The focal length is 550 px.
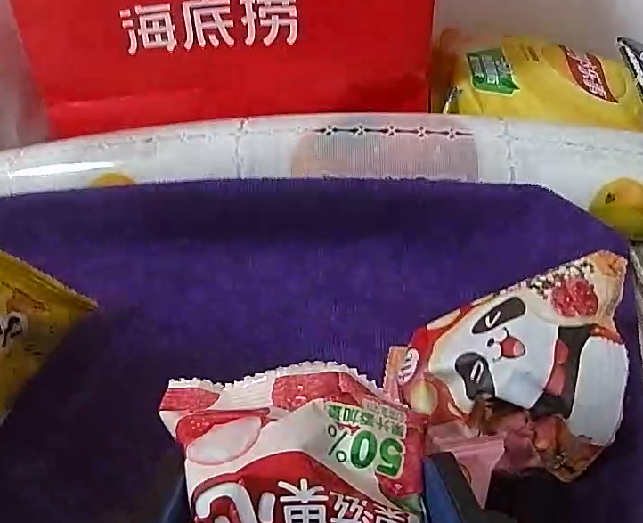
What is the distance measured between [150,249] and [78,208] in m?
0.042

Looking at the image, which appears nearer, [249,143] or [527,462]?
[527,462]

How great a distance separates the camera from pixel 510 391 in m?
0.122

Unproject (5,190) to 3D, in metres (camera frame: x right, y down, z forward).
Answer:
(-0.161, -0.041, 0.248)

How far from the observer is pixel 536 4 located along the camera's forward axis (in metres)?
0.339

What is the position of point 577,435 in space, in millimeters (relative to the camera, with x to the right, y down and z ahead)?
(64, 41, 120)

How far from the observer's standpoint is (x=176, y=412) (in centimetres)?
10.9

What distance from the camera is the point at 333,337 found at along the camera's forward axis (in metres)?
0.209

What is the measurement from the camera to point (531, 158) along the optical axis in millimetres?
236

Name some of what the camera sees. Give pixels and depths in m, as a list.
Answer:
- strawberry snack packet (303, 510): 0.094 m

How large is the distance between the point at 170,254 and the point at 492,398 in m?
0.166

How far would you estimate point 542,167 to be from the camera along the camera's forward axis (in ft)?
0.766

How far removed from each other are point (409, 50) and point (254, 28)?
7.6 centimetres

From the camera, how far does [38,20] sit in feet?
0.840

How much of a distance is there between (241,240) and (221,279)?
0.067ft

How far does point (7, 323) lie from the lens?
0.175 metres

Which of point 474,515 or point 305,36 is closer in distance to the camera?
point 474,515

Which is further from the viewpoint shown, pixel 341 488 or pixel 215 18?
pixel 215 18
